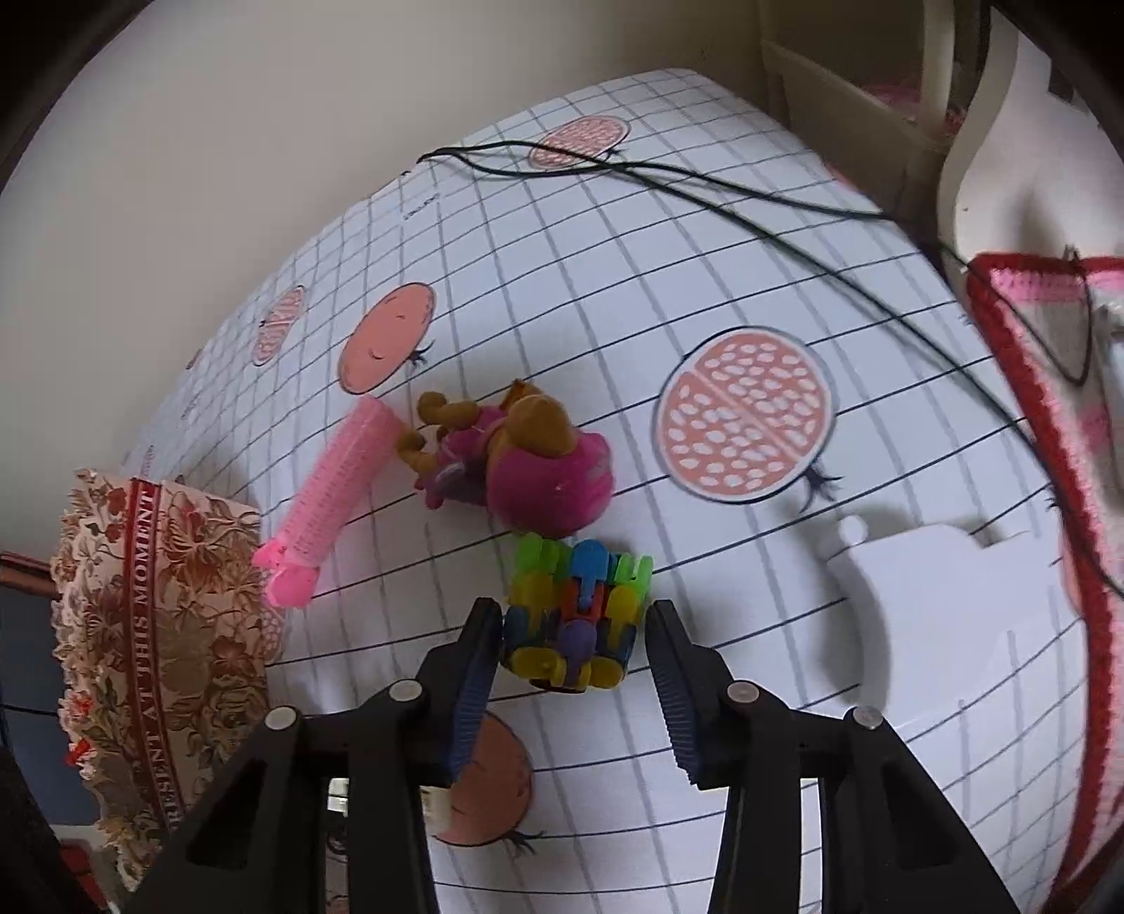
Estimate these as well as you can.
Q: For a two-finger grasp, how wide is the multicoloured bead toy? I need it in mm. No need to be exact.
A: 37 millimeters
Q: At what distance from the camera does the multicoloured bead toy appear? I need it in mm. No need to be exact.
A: 114 millimeters
